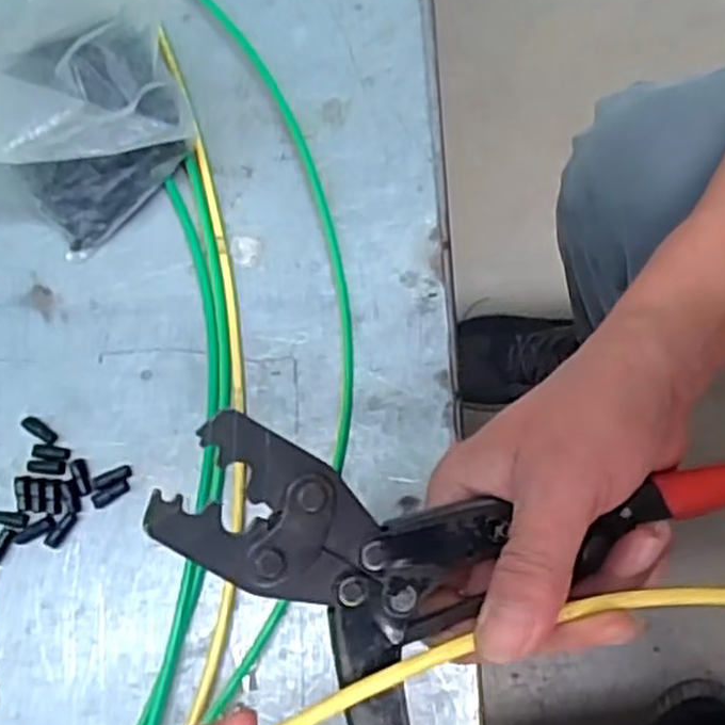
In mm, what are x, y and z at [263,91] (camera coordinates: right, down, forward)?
(-63, -182, 541)

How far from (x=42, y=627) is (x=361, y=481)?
0.626 feet

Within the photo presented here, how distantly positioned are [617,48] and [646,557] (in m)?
0.93

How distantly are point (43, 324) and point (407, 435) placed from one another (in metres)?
0.23

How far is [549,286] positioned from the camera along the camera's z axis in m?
0.93

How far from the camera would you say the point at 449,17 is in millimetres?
1020

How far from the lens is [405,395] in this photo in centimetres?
48.0

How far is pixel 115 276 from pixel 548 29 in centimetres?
75.3

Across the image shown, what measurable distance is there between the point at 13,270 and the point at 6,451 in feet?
0.38

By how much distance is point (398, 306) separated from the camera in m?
0.49

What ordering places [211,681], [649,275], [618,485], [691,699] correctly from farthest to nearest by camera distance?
[691,699] → [211,681] → [649,275] → [618,485]

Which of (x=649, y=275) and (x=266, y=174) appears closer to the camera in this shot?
(x=649, y=275)

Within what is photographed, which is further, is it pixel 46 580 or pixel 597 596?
pixel 46 580

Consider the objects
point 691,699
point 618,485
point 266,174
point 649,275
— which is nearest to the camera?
point 618,485

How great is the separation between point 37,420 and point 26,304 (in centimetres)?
7.5

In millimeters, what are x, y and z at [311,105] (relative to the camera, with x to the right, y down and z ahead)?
(-31, -172, 535)

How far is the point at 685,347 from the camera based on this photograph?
0.973 ft

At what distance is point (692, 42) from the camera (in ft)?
3.32

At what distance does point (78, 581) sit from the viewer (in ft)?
1.56

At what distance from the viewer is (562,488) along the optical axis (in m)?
0.27

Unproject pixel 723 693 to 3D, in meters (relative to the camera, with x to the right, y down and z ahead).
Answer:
(0.371, 0.339, 0.794)

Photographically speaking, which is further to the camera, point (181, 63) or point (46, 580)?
point (181, 63)

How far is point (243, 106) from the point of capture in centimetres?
54.4
